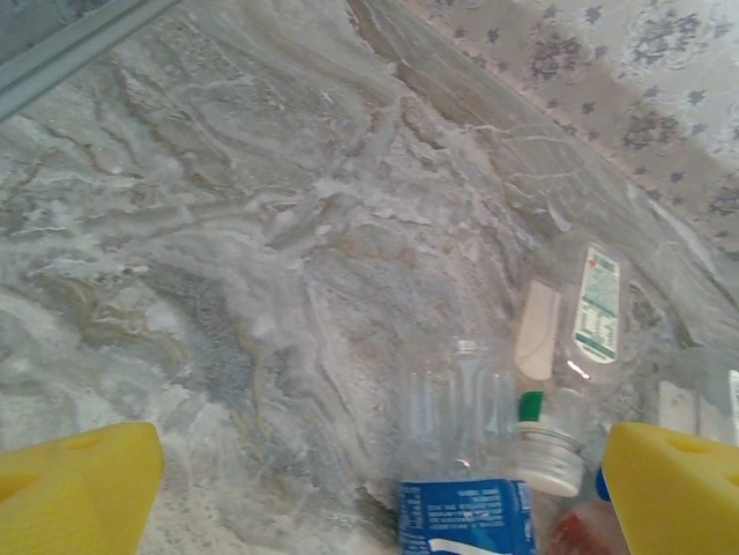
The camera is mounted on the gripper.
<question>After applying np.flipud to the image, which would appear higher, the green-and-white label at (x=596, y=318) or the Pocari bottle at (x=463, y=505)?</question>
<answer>the Pocari bottle</answer>
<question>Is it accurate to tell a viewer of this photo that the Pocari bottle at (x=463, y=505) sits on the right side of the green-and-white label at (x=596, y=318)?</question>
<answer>no</answer>
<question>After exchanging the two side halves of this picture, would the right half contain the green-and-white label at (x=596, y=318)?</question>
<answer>no</answer>
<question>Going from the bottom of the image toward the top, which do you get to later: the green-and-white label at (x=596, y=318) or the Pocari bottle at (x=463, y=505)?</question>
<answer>the green-and-white label</answer>
